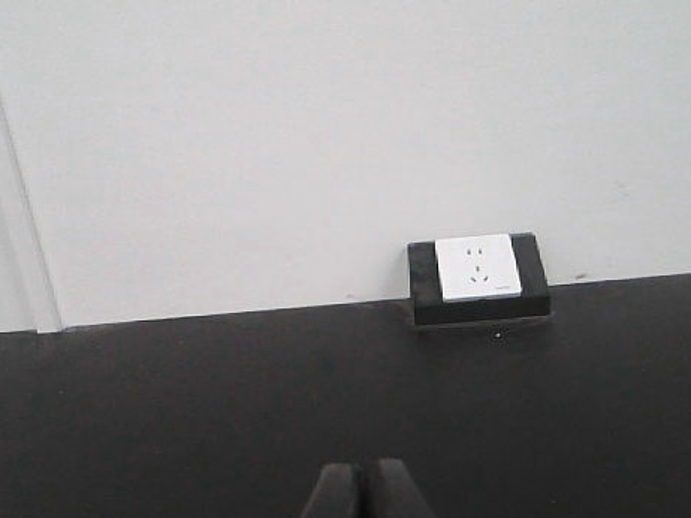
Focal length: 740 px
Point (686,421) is 0cm above the table.
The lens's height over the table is 31cm.
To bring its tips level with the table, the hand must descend 24cm.
